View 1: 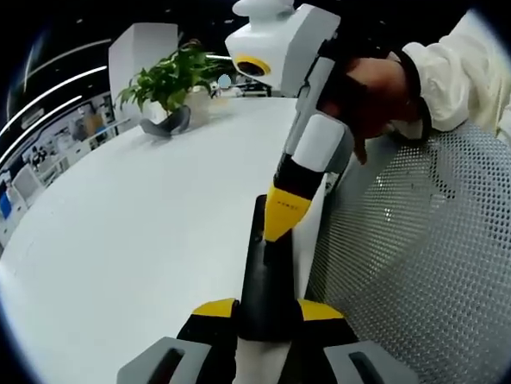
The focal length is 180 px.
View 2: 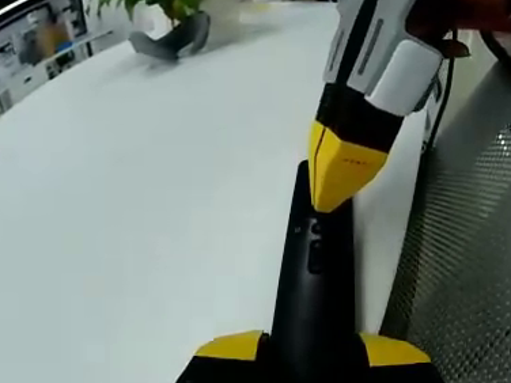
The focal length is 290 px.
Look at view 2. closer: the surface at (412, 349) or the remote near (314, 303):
surface at (412, 349)
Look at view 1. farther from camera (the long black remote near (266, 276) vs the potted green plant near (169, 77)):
potted green plant
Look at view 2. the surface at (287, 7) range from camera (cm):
103.5
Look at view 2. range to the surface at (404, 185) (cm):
19.0
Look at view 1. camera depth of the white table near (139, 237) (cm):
18.0
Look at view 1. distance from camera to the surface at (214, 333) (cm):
6.3
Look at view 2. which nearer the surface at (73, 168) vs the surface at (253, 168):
surface at (253, 168)
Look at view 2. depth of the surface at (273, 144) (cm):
24.8
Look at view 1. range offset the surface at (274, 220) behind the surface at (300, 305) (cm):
3.3
